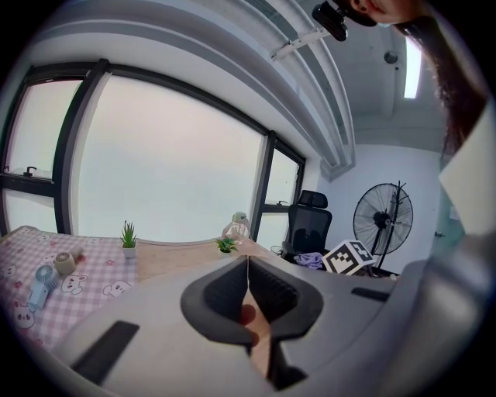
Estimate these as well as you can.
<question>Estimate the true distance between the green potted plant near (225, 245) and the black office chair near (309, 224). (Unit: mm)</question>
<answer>Approximately 1033 mm</answer>
